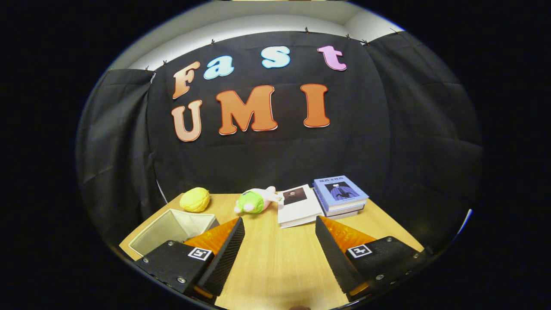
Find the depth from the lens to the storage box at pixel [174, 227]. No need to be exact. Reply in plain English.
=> In camera coordinates, the storage box at pixel [174, 227] has a depth of 0.33m.
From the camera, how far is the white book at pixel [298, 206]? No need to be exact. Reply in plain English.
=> The picture puts the white book at pixel [298, 206] at a depth of 0.51m.
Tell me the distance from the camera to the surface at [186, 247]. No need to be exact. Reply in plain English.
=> The estimated depth of the surface at [186, 247] from the camera is 0.06m.
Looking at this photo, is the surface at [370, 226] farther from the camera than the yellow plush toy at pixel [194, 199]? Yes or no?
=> No.
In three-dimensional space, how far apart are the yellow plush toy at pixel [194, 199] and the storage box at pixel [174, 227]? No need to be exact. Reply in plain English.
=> Straight-line distance, the yellow plush toy at pixel [194, 199] to the storage box at pixel [174, 227]: 0.28m.
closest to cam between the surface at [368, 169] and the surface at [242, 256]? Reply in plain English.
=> Between the surface at [368, 169] and the surface at [242, 256], the one that comes first in depth is the surface at [242, 256].
